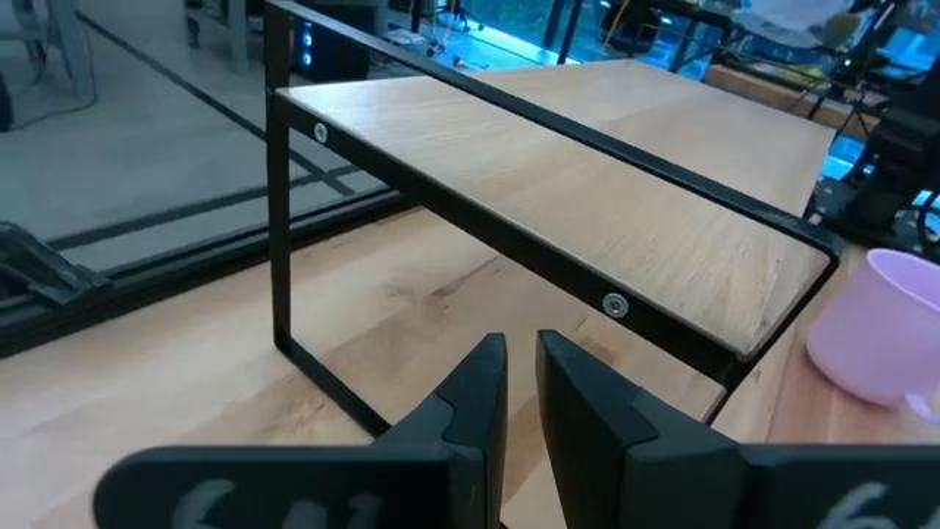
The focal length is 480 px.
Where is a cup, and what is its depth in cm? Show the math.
Pixel: (873, 340)
Endpoints: (873, 250), (873, 401)
Span in the image = 401 - 250 = 151 px
Real span: about 11.4 cm
Distance = focal length * real span / span in the image = 480 * 11.4 / 151 = 36.2 cm
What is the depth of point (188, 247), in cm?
30.3
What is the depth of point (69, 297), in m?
0.242
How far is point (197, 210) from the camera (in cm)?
170.5
